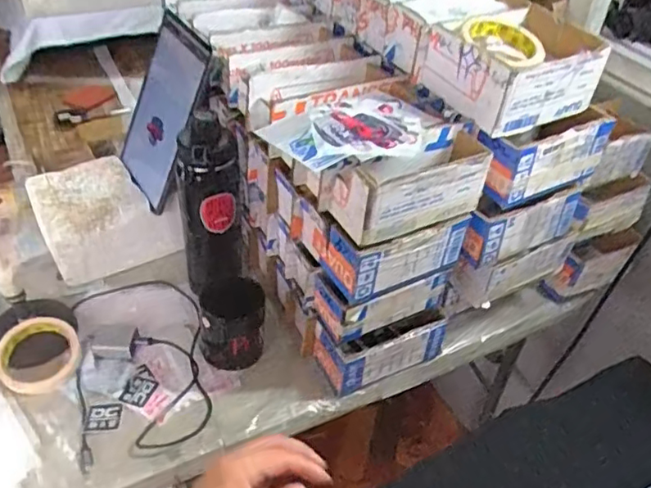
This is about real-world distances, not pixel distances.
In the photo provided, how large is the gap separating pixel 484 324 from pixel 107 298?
551mm

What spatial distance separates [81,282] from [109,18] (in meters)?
0.92

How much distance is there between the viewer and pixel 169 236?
2.948 feet

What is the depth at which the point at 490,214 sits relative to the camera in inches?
26.79

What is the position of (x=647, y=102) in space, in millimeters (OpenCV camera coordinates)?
(459, -201, 829)

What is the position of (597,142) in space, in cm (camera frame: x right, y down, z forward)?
(31.6, -11.9, 67.8)

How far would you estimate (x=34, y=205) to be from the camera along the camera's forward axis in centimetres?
85.7

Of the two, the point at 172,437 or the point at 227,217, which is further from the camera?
the point at 227,217

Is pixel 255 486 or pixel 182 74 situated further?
pixel 182 74

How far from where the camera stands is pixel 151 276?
91.7cm

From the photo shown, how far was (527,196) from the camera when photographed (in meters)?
0.67

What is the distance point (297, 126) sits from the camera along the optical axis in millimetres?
608

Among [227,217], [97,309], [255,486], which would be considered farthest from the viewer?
[97,309]

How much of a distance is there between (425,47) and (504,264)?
0.908 feet

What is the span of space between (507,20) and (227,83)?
362 mm

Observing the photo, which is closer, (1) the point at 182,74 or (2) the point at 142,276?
(1) the point at 182,74

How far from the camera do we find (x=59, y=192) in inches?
34.22

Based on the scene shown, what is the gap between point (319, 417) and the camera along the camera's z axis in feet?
2.45

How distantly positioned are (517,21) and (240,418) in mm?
590

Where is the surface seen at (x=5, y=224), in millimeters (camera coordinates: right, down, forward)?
(-518, -31, 969)

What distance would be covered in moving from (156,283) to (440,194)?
1.609 feet

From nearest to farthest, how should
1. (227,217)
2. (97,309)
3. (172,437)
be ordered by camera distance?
(172,437), (227,217), (97,309)

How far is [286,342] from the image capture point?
85.1 cm
